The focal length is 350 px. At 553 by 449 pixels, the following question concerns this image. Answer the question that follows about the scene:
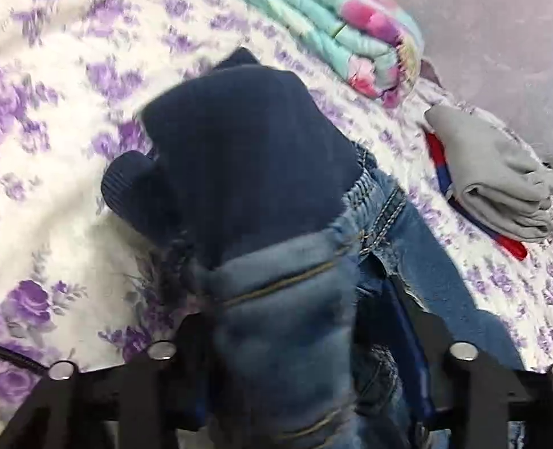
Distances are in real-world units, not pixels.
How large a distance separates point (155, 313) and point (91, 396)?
54mm

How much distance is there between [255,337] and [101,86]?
6.76 inches

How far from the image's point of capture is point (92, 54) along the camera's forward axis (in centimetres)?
18.6

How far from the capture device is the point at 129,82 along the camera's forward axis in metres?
0.19

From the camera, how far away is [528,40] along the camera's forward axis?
0.61 m

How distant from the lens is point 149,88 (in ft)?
0.66

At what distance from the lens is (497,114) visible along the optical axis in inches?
29.29

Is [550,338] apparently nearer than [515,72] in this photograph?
Yes

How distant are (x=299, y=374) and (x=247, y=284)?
0.03m

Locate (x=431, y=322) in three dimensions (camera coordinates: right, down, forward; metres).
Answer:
(0.042, 0.028, 0.089)

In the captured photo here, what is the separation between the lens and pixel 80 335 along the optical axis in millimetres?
101

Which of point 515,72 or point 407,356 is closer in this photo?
point 407,356

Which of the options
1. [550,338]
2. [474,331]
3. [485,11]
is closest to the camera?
[474,331]

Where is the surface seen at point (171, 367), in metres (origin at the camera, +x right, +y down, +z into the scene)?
(-0.026, 0.035, 0.078)

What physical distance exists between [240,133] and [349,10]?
1.493 ft

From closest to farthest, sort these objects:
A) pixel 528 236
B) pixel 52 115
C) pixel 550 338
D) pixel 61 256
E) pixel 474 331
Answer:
pixel 61 256 < pixel 52 115 < pixel 474 331 < pixel 550 338 < pixel 528 236

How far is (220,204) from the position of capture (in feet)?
0.28

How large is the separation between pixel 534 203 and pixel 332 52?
15.34 inches

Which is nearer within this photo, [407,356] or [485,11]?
[407,356]

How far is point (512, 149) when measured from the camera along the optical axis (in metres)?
0.47

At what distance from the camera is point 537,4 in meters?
0.56

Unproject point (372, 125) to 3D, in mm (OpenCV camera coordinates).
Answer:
(111, -115, 386)

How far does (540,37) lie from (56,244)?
99.7 centimetres
